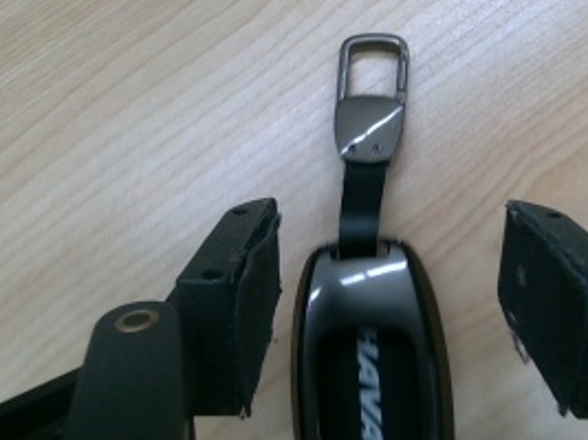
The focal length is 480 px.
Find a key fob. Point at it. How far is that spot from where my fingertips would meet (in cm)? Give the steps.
Where the fingertips would meet: at (386, 241), depth ≈ 11.4 cm
Key fob: at (371, 390), depth ≈ 12.1 cm
Ahead = object depth - fingertip depth = 12.1 - 11.4 = 0.7 cm
Right of the fingertips ≈ -0.3 cm
Down from the fingertips ≈ 3.9 cm
Straight-line distance = sqrt(ahead^2 + right^2 + down^2) = sqrt(0.7^2 + (-0.3)^2 + 3.9^2) = 4.0 cm
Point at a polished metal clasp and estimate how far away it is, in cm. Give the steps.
Position in the image: (371, 115)
Opposite edges: (339, 95), (404, 100)
Span in pixels = sqrt((404 - 339)^2 + (100 - 95)^2) = 65 px
Real span ≈ 2.0 cm
Depth = focal length * real span / span in pixels = 480 * 2.0 / 65 = 14.8 cm
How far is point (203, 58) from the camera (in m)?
0.161
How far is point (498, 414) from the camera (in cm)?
13.1
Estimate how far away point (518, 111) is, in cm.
14.3
